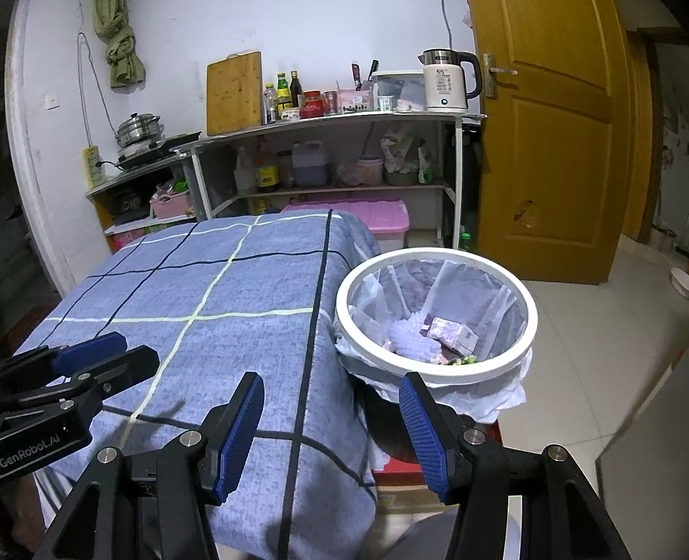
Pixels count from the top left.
Query: Is it the spot at [489, 316] or the spot at [366, 206] that's closer to the camera?
Result: the spot at [489, 316]
Query: What's the distance to the purple packet from the camera position? Round it.
Result: 0.38 metres
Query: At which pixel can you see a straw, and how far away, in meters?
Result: No straw in view, so I can't say.
Query: How far does the spot at [228, 486] lie from the point of view of this shot? Round it.
Result: 0.06 metres
